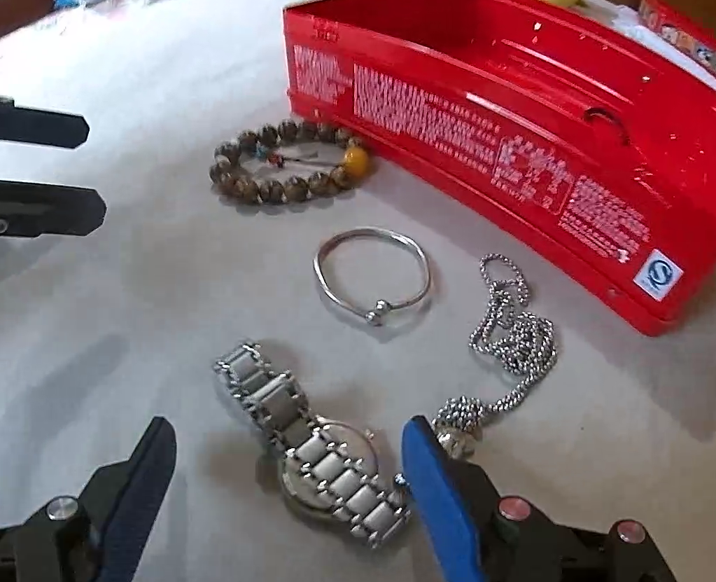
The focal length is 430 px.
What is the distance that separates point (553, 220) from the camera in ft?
0.56

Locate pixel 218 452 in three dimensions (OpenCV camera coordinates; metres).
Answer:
(-0.043, 0.051, 0.122)

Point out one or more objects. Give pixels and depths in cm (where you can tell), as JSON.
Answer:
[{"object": "silver chain necklace", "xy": [516, 344]}, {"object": "open red tin box", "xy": [499, 141], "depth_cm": 16.6}, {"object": "wooden bead bracelet", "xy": [268, 190]}, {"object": "steel watch", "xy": [338, 477], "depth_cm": 11.6}, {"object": "silver bangle", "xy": [327, 281]}]

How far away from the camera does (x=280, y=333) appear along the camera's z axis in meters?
0.15

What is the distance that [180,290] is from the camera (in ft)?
0.52

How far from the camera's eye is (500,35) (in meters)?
0.33

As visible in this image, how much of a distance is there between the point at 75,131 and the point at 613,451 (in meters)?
0.28

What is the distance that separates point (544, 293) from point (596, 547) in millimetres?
117

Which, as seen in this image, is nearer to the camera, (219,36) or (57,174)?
(57,174)

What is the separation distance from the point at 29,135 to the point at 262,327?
152 mm

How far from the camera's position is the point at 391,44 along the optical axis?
170 mm

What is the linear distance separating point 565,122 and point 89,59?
1.430 feet

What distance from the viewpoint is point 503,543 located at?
0.07 meters

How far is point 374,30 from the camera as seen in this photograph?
0.26 m

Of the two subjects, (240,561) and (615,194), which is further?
(615,194)

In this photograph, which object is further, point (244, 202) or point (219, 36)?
point (219, 36)

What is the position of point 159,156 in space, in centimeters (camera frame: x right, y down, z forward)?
(-10.9, -7.8, 21.5)

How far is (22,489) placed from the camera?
103 mm
